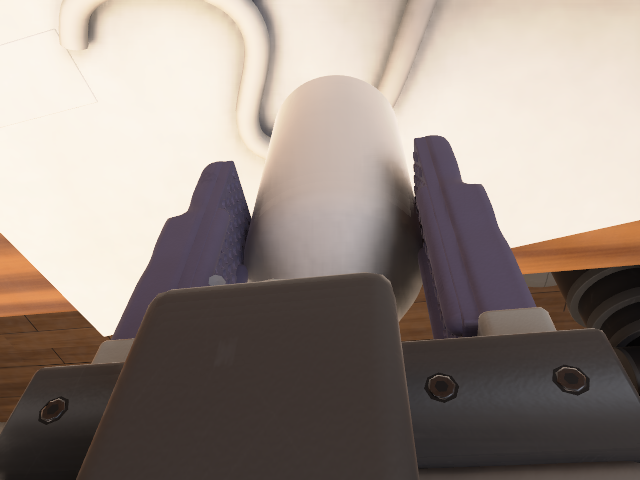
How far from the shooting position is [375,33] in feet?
0.939

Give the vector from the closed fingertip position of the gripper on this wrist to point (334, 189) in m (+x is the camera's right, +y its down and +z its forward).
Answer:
(0.002, 0.004, -0.023)

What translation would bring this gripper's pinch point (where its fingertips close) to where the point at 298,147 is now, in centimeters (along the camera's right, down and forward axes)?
(-1.0, -1.3, 0.2)

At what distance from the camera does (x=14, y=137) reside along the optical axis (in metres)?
0.341

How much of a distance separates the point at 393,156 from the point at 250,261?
0.064m

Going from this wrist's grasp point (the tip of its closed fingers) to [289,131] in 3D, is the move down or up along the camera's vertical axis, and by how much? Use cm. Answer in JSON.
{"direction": "up", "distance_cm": 2.2}

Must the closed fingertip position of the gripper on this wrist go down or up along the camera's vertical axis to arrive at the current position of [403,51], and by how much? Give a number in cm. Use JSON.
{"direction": "up", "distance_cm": 9.4}

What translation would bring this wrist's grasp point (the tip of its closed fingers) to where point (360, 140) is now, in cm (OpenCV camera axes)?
(1.1, -1.6, 0.2)

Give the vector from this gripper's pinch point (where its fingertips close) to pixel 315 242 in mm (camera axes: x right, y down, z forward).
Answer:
(-4, 19, -30)

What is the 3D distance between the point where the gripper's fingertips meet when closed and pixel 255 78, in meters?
0.163

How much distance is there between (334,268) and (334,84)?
10.2 centimetres

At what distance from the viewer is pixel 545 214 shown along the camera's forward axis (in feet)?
1.210

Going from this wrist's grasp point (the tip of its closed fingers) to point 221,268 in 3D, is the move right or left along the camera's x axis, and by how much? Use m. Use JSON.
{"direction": "left", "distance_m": 0.030}

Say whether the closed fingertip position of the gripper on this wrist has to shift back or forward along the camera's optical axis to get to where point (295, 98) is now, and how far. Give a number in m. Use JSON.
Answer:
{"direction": "forward", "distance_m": 0.042}

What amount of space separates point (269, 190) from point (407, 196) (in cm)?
4.5

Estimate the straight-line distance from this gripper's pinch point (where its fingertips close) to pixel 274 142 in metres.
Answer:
0.038

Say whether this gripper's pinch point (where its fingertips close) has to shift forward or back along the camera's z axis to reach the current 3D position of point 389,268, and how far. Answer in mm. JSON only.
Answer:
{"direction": "back", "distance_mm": 27}

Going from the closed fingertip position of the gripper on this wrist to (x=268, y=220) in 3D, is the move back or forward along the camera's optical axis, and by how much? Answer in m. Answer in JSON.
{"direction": "back", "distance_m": 0.020}

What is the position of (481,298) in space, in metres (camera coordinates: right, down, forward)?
(0.032, 0.011, 0.090)

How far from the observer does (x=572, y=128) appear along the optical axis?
0.322 m
